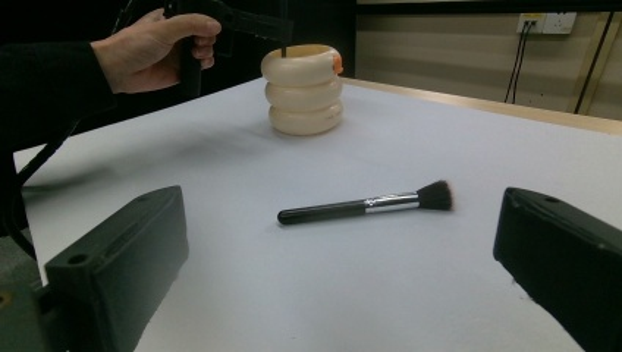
* **sensor-to-spot at pixel (129,288) distance:** 6.3 cm.
* **distance from camera to the holder at (304,90):** 38.2 cm.
* **3D distance between the holder at (304,90) and the spot at pixel (129,288):** 34.4 cm.
